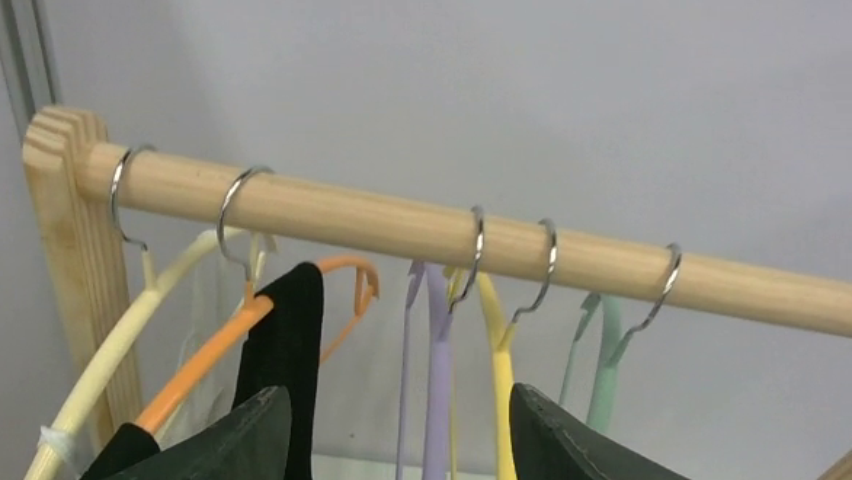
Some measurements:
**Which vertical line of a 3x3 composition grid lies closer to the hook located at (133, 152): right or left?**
left

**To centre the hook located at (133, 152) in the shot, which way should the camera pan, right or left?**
left

